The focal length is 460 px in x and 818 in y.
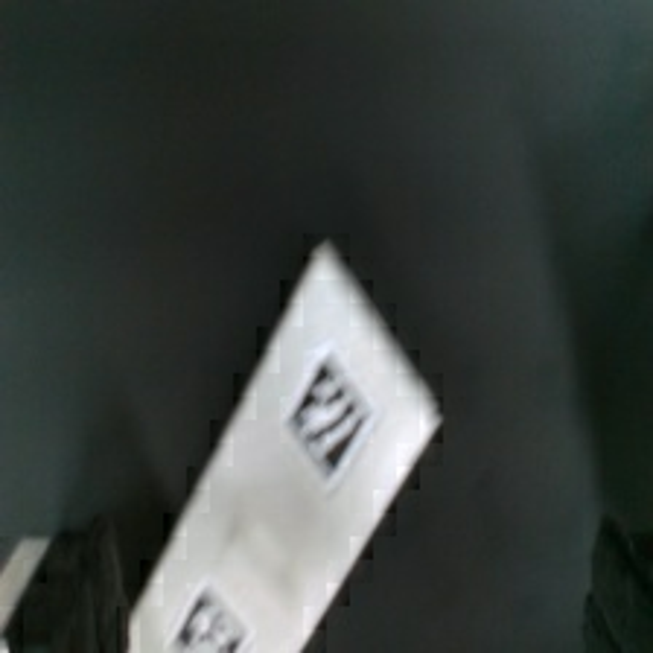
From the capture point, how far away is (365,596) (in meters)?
0.19

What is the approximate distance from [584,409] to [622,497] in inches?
1.10

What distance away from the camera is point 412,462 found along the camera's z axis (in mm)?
180

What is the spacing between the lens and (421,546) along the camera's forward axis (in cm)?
18.7

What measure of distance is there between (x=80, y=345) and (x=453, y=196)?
0.460ft

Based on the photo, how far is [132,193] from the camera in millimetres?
163

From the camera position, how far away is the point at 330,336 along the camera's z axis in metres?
0.16

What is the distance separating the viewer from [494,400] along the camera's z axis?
175 mm

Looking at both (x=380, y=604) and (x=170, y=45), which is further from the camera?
(x=380, y=604)

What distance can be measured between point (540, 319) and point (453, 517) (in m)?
0.06

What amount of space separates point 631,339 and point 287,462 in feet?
0.42

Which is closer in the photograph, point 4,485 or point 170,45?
point 170,45

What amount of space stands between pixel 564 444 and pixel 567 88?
0.07 metres

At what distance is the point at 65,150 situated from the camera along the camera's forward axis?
16.0cm

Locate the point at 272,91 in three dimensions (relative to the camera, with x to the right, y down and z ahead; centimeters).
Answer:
(-2.0, -4.4, 15.6)

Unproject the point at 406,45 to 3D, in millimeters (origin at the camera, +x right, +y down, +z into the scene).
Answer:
(25, -52, 153)

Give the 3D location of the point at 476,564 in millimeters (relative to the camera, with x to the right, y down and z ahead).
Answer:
(59, 56, 188)

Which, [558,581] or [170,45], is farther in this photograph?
[558,581]

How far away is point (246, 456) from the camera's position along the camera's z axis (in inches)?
6.55

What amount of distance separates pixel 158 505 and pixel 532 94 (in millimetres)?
163

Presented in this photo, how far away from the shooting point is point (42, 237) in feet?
0.54
